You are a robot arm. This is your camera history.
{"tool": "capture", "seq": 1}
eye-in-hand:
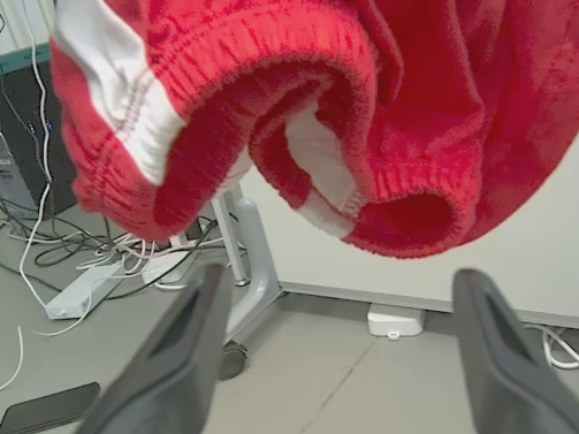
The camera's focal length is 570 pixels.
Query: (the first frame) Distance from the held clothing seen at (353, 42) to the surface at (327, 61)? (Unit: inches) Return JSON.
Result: {"value_in": 0.3}
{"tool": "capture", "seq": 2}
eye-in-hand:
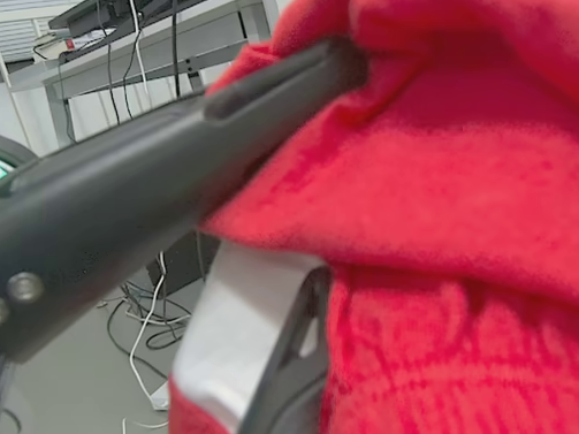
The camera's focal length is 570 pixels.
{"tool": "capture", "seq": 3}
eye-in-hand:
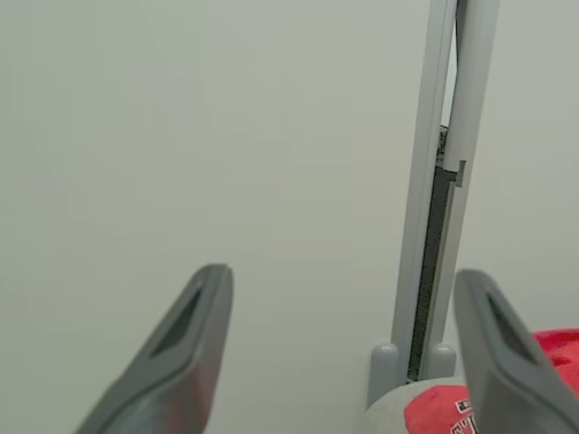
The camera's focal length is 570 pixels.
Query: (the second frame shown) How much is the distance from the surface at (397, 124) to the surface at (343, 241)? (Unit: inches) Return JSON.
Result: {"value_in": 0.9}
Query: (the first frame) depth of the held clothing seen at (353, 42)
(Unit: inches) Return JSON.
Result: {"value_in": 4.7}
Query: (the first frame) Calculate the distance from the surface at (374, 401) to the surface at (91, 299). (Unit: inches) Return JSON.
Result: {"value_in": 29.9}
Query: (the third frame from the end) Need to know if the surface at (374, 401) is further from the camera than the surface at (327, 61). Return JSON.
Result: {"value": true}
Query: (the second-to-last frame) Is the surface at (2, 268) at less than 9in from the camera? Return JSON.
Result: {"value": true}
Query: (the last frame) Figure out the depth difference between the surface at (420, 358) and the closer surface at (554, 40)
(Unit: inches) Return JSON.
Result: {"value_in": 6.0}
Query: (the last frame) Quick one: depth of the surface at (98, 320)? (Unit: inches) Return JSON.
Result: {"value_in": 29.7}
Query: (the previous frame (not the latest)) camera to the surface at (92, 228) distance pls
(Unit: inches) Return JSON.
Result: {"value_in": 3.6}
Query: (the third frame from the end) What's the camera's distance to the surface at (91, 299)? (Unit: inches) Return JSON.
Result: {"value_in": 51.4}
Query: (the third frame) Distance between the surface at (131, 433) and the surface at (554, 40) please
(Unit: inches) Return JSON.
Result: {"value_in": 28.0}
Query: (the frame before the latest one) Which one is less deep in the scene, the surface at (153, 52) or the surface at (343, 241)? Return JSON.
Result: {"value": "surface at (343, 241)"}
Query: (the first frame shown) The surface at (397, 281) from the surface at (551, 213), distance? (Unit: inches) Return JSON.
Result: {"value_in": 10.7}
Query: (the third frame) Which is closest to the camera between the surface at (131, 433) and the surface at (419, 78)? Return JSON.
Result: {"value": "surface at (131, 433)"}
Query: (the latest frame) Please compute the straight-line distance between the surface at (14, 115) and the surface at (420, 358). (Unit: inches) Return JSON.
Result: {"value_in": 24.1}
